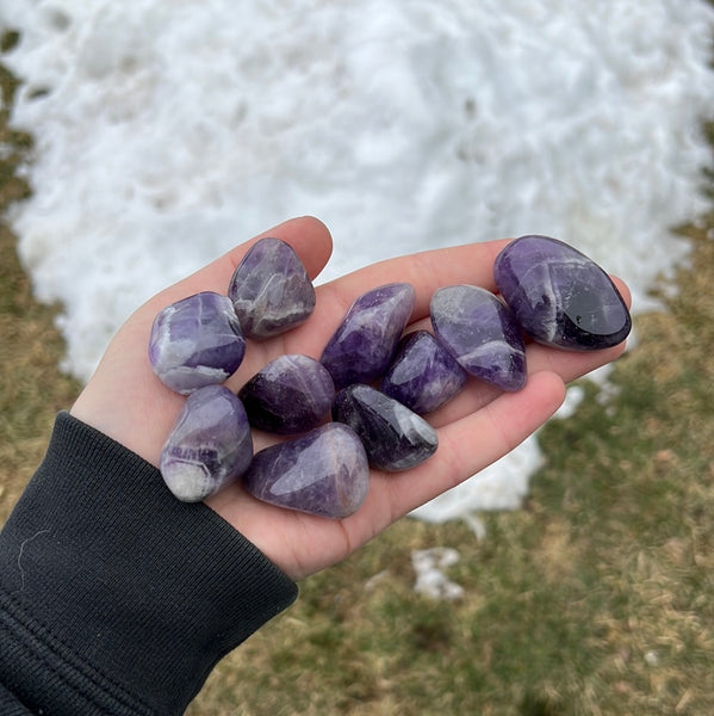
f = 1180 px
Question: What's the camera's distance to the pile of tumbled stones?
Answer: around 14.4 in

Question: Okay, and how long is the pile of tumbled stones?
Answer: around 5.5 in

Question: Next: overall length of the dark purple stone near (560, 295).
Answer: around 1.8 in

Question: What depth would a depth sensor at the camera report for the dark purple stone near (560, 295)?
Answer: around 14.3 in

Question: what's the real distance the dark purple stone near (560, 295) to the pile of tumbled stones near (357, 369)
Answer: around 2.6 in

